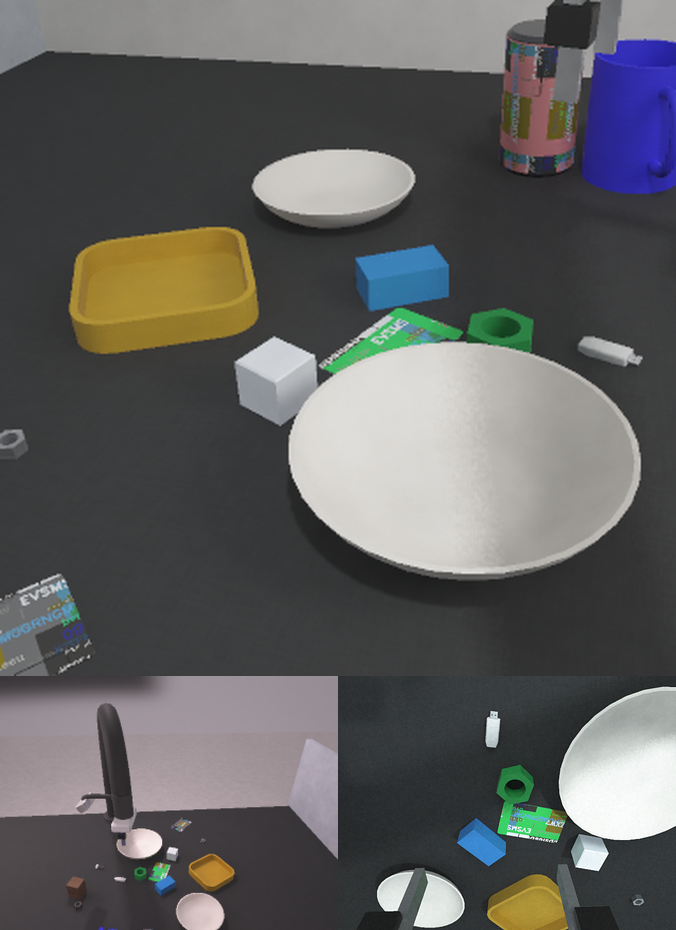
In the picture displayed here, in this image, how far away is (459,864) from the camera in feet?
1.25

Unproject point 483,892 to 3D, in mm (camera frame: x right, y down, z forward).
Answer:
(-40, 148, 413)

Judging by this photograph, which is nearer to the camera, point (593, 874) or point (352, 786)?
point (352, 786)

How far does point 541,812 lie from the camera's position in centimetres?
32.6

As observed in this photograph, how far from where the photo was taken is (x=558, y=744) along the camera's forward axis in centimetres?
27.8

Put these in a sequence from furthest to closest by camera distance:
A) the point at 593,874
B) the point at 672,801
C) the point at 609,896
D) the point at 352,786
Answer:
1. the point at 609,896
2. the point at 593,874
3. the point at 352,786
4. the point at 672,801

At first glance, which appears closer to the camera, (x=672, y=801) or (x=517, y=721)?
(x=517, y=721)

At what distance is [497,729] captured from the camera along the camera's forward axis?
264 millimetres

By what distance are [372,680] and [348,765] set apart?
0.353ft

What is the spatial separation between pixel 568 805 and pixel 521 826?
0.270 ft

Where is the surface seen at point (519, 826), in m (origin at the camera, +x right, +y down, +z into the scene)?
(0.017, 0.031, 0.338)

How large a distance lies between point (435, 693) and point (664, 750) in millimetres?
253

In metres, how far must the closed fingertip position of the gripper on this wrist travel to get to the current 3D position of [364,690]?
0.23

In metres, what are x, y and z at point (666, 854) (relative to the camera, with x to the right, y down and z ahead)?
(0.232, 0.074, 0.362)

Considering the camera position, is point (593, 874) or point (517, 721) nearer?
point (517, 721)

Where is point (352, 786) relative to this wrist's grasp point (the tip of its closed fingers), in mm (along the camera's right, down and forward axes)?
(-186, -60, 174)

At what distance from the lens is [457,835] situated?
35.0cm

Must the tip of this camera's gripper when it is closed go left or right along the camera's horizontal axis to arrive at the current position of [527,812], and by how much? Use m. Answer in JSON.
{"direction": "right", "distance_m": 0.036}

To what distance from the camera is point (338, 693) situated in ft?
0.83

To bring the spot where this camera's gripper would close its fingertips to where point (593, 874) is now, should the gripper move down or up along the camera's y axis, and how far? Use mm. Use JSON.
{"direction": "down", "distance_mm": 71}

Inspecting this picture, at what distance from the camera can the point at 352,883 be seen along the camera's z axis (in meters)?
0.41

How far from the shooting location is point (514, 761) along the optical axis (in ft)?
0.95

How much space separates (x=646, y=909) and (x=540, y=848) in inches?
9.31

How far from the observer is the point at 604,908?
105mm

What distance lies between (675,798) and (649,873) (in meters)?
0.15

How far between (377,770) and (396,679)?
0.11 metres

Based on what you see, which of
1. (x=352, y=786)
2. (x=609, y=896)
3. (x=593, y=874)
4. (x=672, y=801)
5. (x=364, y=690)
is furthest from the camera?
(x=609, y=896)
